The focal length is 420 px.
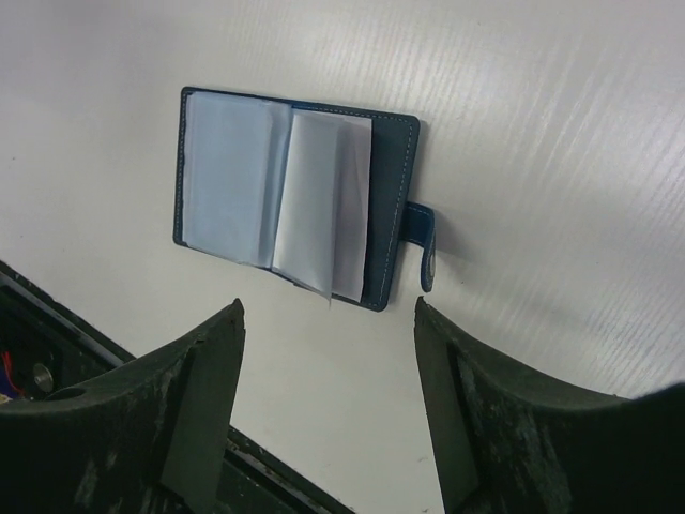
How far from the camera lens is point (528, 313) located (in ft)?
0.673

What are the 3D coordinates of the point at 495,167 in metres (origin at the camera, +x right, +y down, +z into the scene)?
(0.071, -0.043, 0.198)

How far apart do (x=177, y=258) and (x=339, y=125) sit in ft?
0.534

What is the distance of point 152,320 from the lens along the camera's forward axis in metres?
0.327

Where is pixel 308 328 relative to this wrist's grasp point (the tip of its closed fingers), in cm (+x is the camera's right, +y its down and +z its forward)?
(-1.7, 2.3, 11.5)

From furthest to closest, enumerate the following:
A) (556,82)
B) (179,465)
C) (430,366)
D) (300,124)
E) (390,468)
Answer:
(390,468) > (300,124) > (556,82) > (430,366) > (179,465)

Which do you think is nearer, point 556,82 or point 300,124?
point 556,82

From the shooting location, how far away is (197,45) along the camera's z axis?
0.256 metres

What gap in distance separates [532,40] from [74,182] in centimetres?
33.6

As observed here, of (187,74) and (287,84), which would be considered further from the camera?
(187,74)

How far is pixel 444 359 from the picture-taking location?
0.106 meters

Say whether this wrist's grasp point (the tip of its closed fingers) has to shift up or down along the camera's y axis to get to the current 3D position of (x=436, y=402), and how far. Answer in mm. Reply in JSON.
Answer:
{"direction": "down", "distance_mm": 20}

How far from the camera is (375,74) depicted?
0.213 meters

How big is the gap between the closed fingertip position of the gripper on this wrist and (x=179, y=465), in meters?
0.070

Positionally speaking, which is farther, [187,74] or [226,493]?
[226,493]

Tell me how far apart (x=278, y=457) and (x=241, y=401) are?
4.8 centimetres

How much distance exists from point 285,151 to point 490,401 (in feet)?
0.634

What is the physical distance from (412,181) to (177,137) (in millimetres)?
164

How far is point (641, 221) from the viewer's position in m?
0.177

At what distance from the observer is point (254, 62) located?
241 millimetres

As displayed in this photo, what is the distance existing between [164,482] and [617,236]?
19.2cm

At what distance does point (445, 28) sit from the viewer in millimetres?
194

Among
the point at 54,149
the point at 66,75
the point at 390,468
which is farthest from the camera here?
the point at 54,149

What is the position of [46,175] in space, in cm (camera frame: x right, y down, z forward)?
(-24.9, -7.0, 34.6)

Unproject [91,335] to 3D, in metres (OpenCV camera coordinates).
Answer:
(-0.225, 0.068, 0.369)

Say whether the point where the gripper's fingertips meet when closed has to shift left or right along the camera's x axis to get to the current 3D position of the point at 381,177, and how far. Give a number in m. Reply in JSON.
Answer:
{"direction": "right", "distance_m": 0.024}

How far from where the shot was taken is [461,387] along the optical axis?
3.57 inches
